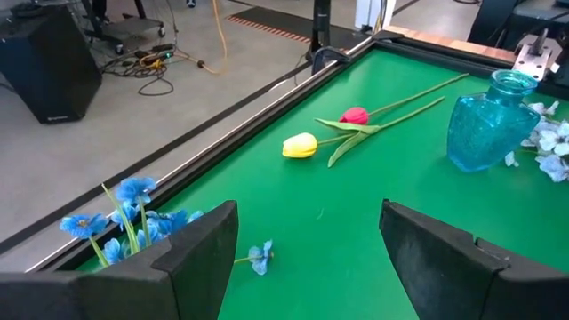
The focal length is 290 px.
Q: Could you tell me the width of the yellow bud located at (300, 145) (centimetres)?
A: That'd be about 3.2 centimetres.
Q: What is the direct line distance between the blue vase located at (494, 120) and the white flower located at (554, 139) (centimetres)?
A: ~11.9 centimetres
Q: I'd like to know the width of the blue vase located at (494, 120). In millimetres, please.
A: About 85 millimetres, judging by the image.
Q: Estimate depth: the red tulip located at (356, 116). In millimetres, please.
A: Around 447 millimetres.
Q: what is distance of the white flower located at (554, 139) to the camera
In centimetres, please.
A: About 36.9 centimetres from the camera.
